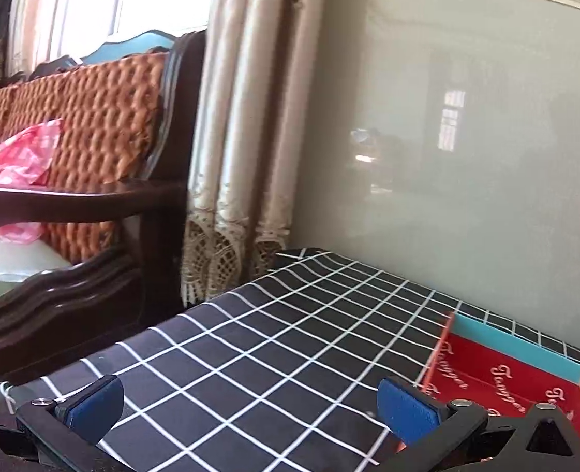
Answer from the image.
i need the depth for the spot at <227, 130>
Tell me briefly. From the lens, the spot at <227, 130> is about 59.3 centimetres away.
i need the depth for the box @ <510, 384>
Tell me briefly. From the lens, the box @ <510, 384> is about 32.0 centimetres away.
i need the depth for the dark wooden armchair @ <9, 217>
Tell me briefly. From the lens, the dark wooden armchair @ <9, 217> is about 41.6 centimetres away.
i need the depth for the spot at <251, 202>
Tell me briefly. From the lens, the spot at <251, 202> is about 62.3 centimetres away.
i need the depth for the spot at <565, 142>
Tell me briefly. From the lens, the spot at <565, 142> is about 46.6 centimetres away.
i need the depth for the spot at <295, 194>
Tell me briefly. From the lens, the spot at <295, 194> is about 72.1 centimetres away.
